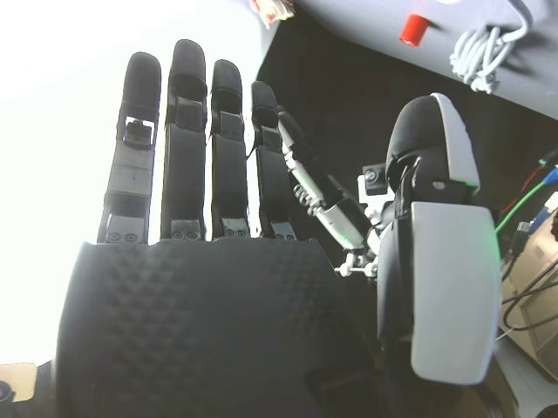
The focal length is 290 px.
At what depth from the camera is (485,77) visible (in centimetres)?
37.7
